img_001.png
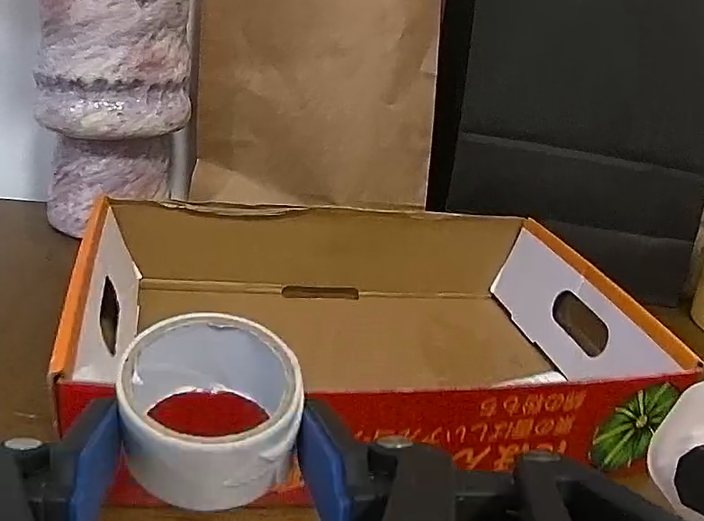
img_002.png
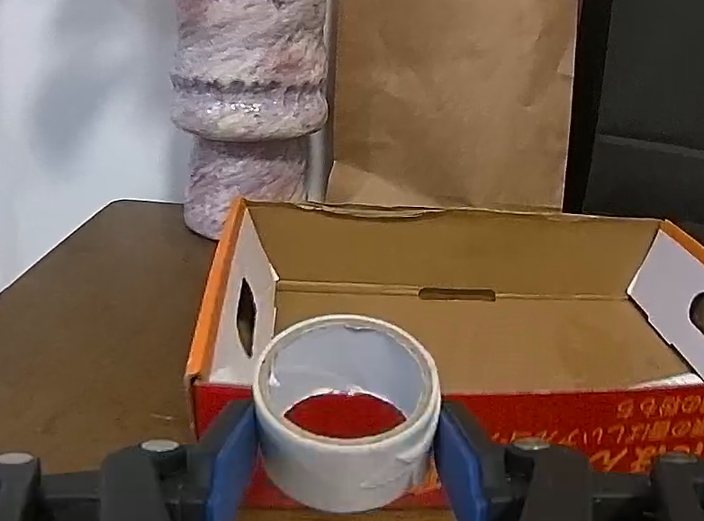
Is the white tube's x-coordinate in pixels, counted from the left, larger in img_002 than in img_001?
Yes.
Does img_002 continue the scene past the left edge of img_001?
Yes.
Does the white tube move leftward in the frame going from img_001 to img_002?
No.
